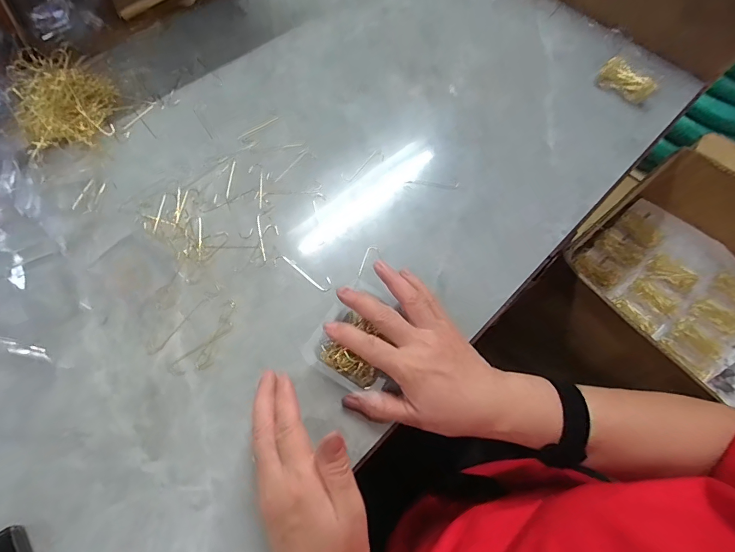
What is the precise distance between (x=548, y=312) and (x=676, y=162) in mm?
354

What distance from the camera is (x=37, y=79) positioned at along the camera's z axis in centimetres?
40.6

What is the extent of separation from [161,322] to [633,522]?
372 millimetres

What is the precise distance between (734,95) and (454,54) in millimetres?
1458

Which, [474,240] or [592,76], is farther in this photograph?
[592,76]

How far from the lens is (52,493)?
0.296 metres

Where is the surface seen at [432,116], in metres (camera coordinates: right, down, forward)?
(0.082, -0.202, 0.518)

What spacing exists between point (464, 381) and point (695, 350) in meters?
0.542

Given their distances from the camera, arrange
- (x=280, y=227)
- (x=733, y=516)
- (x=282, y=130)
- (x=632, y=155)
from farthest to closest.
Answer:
(x=632, y=155) → (x=282, y=130) → (x=280, y=227) → (x=733, y=516)

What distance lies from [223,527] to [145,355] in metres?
0.154

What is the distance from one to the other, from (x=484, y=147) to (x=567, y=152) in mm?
109

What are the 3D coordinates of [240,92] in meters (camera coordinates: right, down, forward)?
(-0.161, -0.233, 0.512)

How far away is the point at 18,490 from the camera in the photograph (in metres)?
0.295

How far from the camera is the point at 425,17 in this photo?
61.4 cm

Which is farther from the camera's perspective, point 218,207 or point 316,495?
point 218,207

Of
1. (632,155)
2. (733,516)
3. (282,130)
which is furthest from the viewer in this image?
(632,155)

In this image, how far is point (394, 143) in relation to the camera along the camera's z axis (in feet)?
1.616

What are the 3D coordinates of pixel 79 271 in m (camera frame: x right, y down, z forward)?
(-0.272, -0.005, 0.376)

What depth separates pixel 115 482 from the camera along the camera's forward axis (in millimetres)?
306

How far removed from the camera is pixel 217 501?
30.7 cm

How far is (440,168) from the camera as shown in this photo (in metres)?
0.466

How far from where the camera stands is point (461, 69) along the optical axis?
1.835 ft
